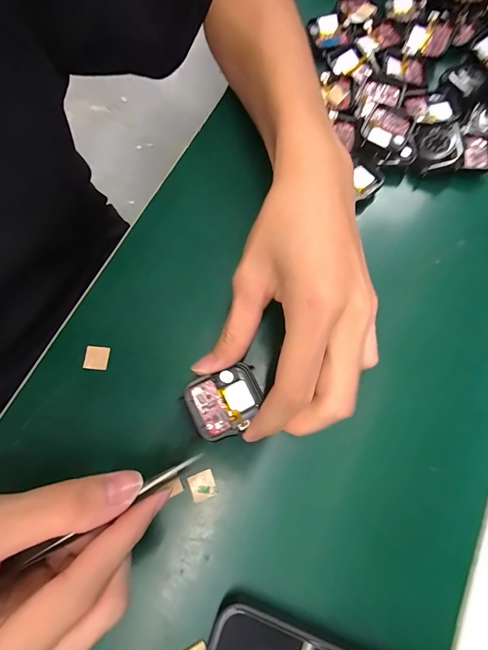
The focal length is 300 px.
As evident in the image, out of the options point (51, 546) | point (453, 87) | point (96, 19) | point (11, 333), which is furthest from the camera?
point (11, 333)

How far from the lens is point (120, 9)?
0.681 feet

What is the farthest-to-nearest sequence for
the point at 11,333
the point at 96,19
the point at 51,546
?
the point at 11,333, the point at 96,19, the point at 51,546

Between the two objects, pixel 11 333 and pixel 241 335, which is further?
pixel 11 333

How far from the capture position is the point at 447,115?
0.25 meters

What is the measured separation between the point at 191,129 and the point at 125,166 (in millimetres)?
334

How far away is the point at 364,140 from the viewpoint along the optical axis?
0.769 ft

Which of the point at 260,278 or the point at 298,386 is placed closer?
the point at 298,386

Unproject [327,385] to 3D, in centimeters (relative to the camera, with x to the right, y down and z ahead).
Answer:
(4.2, 3.1, 15.4)

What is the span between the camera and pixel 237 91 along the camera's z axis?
249 millimetres

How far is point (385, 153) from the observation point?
234 mm

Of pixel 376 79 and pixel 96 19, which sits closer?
pixel 96 19

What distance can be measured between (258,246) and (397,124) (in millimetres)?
176

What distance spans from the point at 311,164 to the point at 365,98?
0.14 meters

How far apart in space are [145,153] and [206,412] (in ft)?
4.86

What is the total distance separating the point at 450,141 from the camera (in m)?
0.24

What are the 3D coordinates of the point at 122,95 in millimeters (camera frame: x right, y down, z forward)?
(-484, -911, 1206)

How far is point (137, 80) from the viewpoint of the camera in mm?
1203

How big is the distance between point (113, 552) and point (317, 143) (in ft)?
0.78

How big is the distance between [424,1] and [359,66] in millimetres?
101

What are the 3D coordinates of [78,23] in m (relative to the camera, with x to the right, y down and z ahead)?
(-0.118, -0.215, 0.216)

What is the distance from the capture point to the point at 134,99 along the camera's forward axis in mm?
1226

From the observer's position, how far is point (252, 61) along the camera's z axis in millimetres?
213
